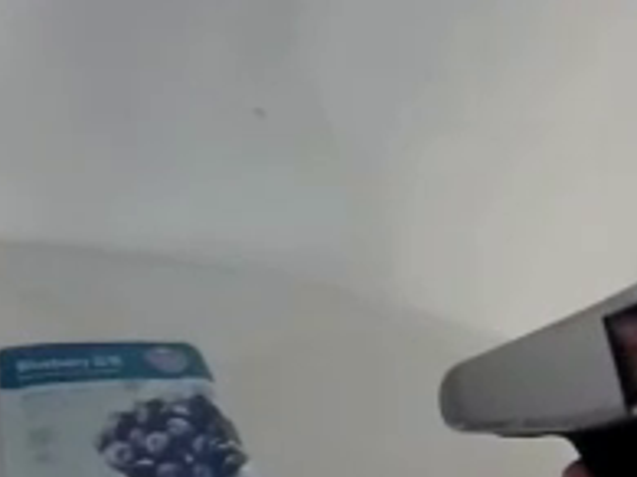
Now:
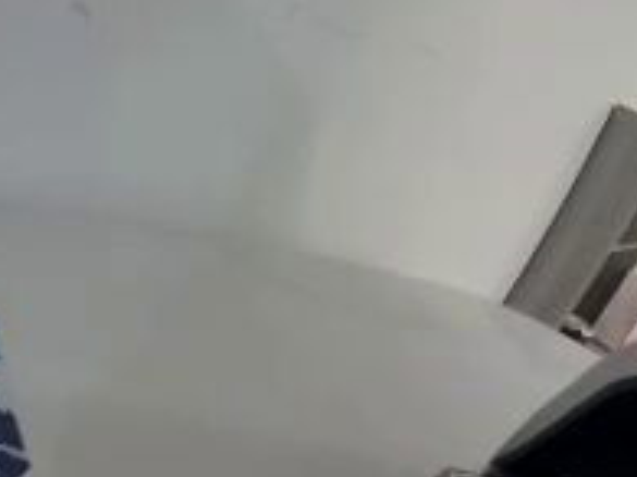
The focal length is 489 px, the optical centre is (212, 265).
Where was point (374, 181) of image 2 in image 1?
[481, 252]
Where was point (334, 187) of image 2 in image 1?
[447, 258]
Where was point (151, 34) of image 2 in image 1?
[313, 132]
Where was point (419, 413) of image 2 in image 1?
[520, 448]
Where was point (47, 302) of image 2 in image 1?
[238, 342]
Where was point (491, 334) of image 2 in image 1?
hidden
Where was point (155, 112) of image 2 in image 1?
[310, 194]
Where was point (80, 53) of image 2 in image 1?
[259, 147]
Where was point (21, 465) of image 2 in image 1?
[243, 455]
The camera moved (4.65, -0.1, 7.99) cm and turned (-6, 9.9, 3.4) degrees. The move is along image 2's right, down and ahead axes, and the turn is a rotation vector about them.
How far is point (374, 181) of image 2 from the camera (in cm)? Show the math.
In image 1: (481, 252)
Lens distortion: too large to triangulate
Depth by eye ≈ 49.0 cm
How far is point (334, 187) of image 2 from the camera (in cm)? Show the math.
In image 1: (447, 258)
Lens distortion: too large to triangulate
Depth by eye ≈ 46.1 cm
